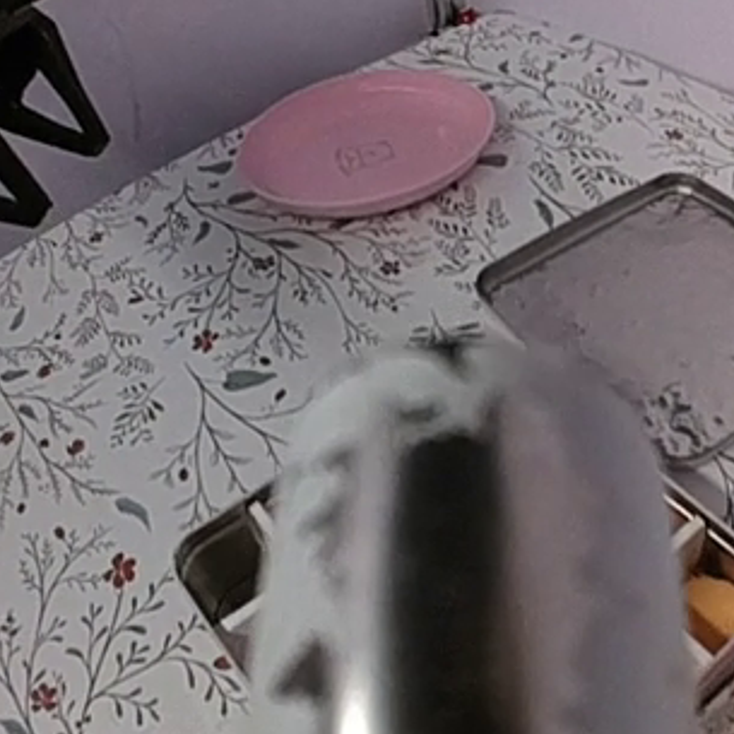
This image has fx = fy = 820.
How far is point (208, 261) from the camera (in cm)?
54.9
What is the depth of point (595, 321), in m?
0.464
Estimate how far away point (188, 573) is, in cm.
31.8
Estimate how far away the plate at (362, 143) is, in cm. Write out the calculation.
Actual size ~ 19.5 cm
Edge pixels: (244, 174), (494, 111)
Size in the image = sqrt((494 - 244)**2 + (174 - 111)**2) = 258 px
Depth = focal length * actual size / size in the image = 820 * 19.5 / 258 = 62.0 cm
